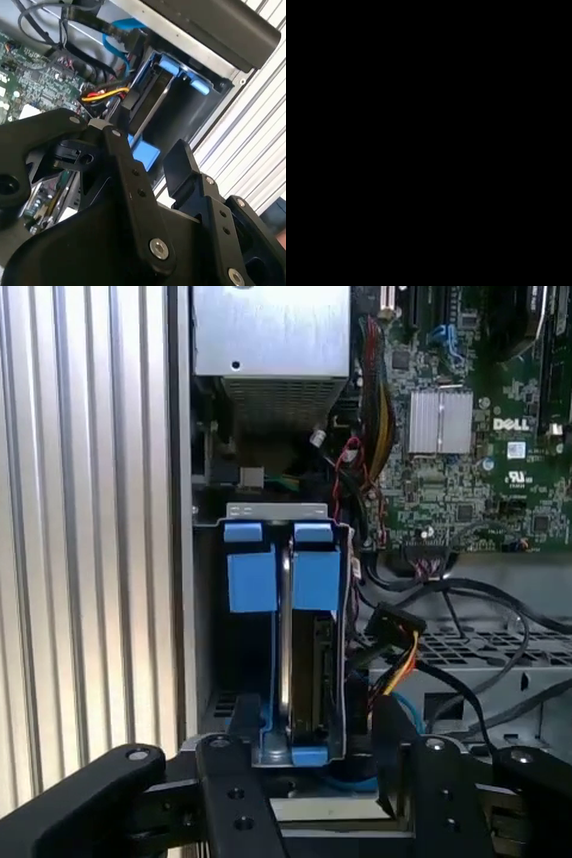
Estimate depth: the disk seen at (304,648). A rough figure will do. It's about 22 centimetres away.
If I'm looking through this camera, how far away is the spot at pixel (460,625)? A rough figure will do. It's about 35 centimetres away.
Can you tell if the spot at pixel (170,834) is closer to the camera than the spot at pixel (40,659)? yep
More than 15 centimetres between the camera and the spot at pixel (18,679)? yep
Any idea how far the disk seen at (304,648) is from the spot at pixel (361,470)? A rough figure will do. Around 12 centimetres.
Is the spot at pixel (361,470) or the spot at pixel (425,792) the nearer one? The spot at pixel (425,792) is nearer.
